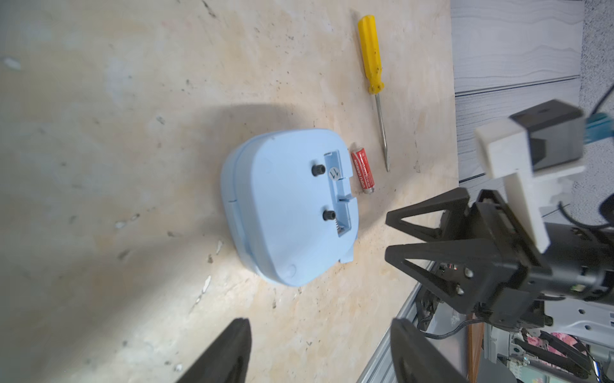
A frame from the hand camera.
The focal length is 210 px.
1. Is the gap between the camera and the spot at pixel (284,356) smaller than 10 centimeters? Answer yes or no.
No
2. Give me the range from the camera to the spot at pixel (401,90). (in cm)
32.0 centimeters
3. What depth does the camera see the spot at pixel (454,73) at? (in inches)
21.6 inches
